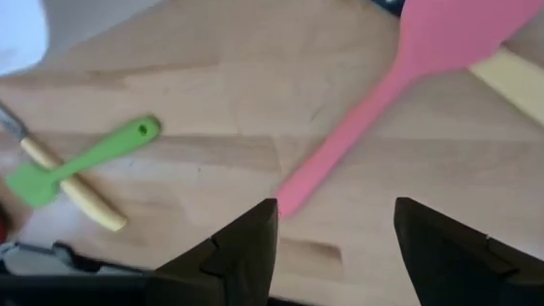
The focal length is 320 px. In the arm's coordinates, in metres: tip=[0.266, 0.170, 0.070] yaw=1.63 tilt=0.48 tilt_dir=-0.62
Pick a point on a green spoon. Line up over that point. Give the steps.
Green spoon: pixel (32, 182)
Going straight down, the gripper lands at: (367, 108)
Offset right in the image: about -0.305 m
Offset up in the image: about -0.134 m
Image right, in the arm's axes = (cos(yaw), sin(yaw)) = (cos(1.63), sin(1.63)) = (-0.059, 0.998)
Image up, in the arm's axes = (-sin(yaw), cos(yaw)) = (-0.998, -0.059)
Move = offset right * image right + offset up * image up = -0.305 * (-0.059, 0.998) + (-0.134) * (-0.998, -0.059) = (0.152, -0.296) m
Target = tip + move = (0.266, 0.170) + (0.152, -0.296) = (0.418, -0.126) m
Length of the move = sqrt(0.152^2 + (-0.296)^2) = 0.333 m
Lined up to begin with (within 0.02 m)? 0.333 >= 0.02, so no
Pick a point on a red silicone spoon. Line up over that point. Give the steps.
Red silicone spoon: pixel (465, 13)
Going straight down, the gripper lands at: (367, 108)
Offset right in the image: about 0.030 m
Offset up in the image: about 0.049 m
Image right, in the arm's axes = (cos(yaw), sin(yaw)) = (cos(1.63), sin(1.63)) = (-0.059, 0.998)
Image up, in the arm's axes = (-sin(yaw), cos(yaw)) = (-0.998, -0.059)
Move = offset right * image right + offset up * image up = 0.030 * (-0.059, 0.998) + 0.049 * (-0.998, -0.059) = (-0.051, 0.027) m
Target = tip + move = (0.266, 0.170) + (-0.051, 0.027) = (0.215, 0.197) m
Length of the move = sqrt((-0.051)^2 + 0.027^2) = 0.058 m
Lined up to begin with (within 0.02 m)? 0.058 >= 0.02, so no
